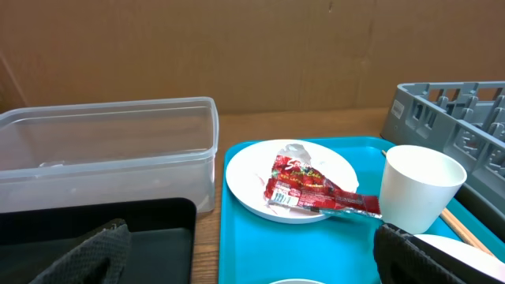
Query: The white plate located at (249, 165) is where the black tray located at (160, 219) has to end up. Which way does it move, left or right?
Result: Right
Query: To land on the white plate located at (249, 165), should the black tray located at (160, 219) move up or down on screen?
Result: Up
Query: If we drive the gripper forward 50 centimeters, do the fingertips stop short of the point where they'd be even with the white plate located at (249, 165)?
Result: Nope
